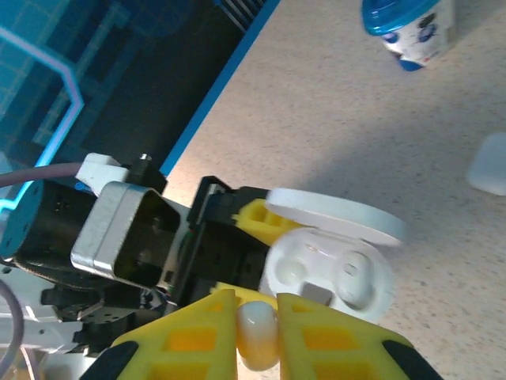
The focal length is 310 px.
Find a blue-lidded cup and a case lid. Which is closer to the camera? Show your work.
Blue-lidded cup: at (415, 29), depth ≈ 33.1 cm
Case lid: at (352, 219), depth ≈ 11.2 cm
Compare the depths: 11.2 < 33.1
Closer: case lid
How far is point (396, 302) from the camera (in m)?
0.312
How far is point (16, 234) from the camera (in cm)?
18.8
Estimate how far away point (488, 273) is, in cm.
27.4
